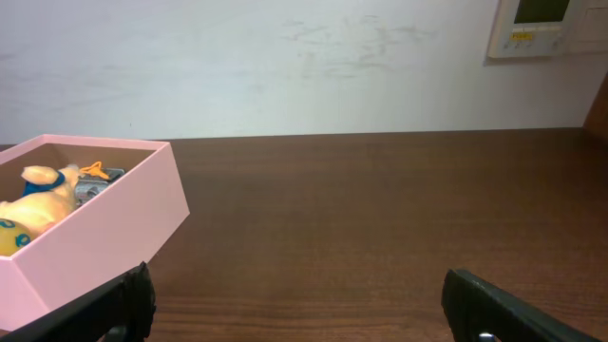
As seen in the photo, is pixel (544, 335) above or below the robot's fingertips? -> below
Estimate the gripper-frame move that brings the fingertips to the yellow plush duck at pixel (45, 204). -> left 279 mm / down 100 mm / forward 211 mm
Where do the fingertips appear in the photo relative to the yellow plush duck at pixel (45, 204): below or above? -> below
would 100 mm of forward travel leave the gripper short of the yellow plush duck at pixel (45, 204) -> yes
